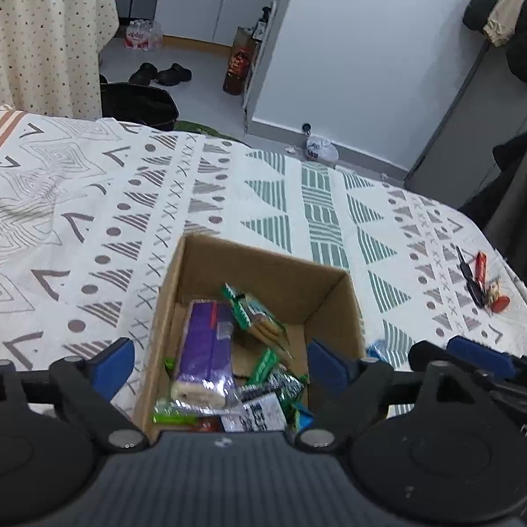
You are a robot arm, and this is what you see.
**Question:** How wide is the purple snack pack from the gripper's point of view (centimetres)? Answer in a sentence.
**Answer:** My estimate is 4.1 cm.

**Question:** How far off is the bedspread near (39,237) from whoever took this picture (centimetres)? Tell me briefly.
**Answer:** Roughly 35.1 cm from the viewpoint.

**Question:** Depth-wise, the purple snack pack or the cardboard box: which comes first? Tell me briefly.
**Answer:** The purple snack pack, by the look of it.

